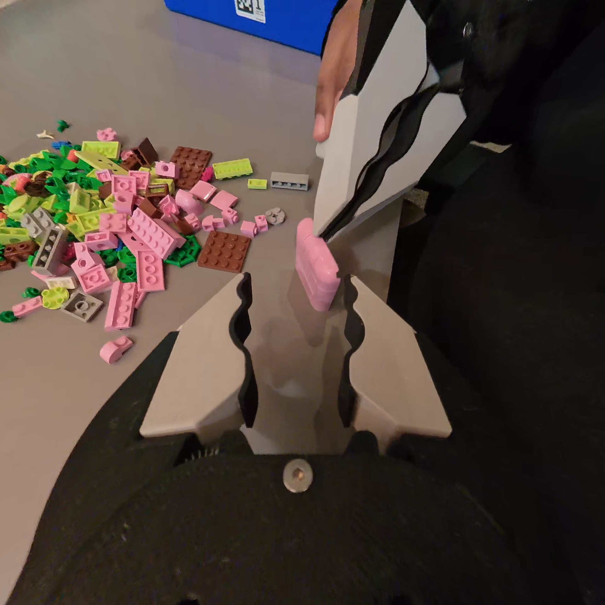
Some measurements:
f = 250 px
Is the spot at x=425, y=577 nearer to the point the photo was taken from than the spot at x=371, y=333?

Yes.

Identify the one closer to the camera: the spot at x=405, y=239 or the spot at x=320, y=537. Answer in a sentence.

Pretty sure it's the spot at x=320, y=537.

What's the z-distance of the spot at x=493, y=412 from the camera? Answer in a sentence.

Its depth is about 112 millimetres.

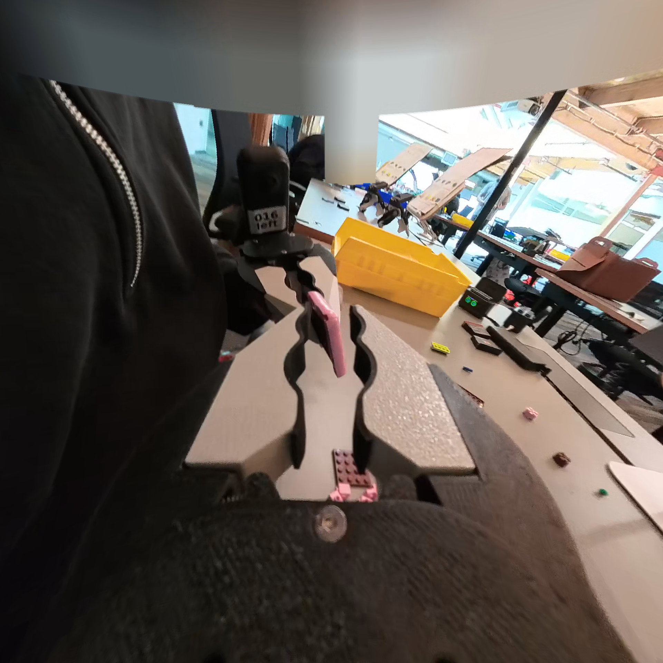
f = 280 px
Is the spot at x=68, y=244 nearer to the point the photo was taken from than the spot at x=140, y=410?

Yes.

Identify the one closer to the camera: the spot at x=22, y=208 or the spot at x=505, y=257. Answer in a sentence.

Pretty sure it's the spot at x=22, y=208.

What's the z-distance of the spot at x=151, y=141 from the camera? Answer in a sentence.

Its depth is about 203 millimetres.

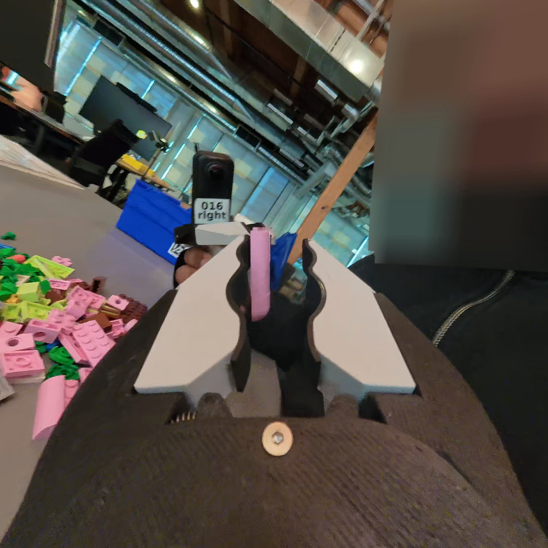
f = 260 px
Is the spot at x=177, y=241 nearer to the point the photo was taken from than the spot at x=367, y=354?

No.

Identify the one closer to the camera: the spot at x=491, y=356 or the spot at x=118, y=163. Answer in a sentence.

Pretty sure it's the spot at x=491, y=356.

What's the z-distance of the spot at x=436, y=502 from the camera? Answer in a sentence.

Its depth is about 43 millimetres.

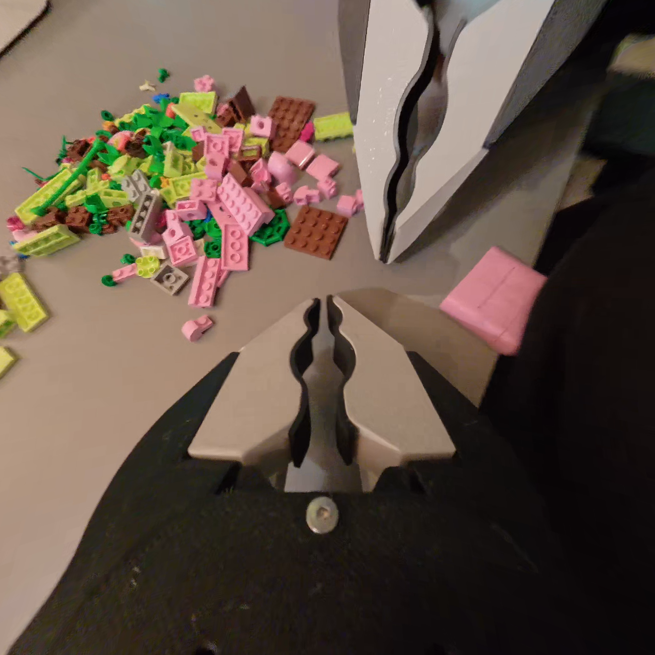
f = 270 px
Is the spot at x=206, y=178 nearer to the point the photo was taken from than the spot at x=364, y=120?

No.

Identify the one closer to the camera: the spot at x=6, y=330 or the spot at x=355, y=603. Answer in a sentence.

Pretty sure it's the spot at x=355, y=603.

What's the z-distance of the spot at x=394, y=15 from the camera? Answer in a sentence.

Its depth is about 103 millimetres.

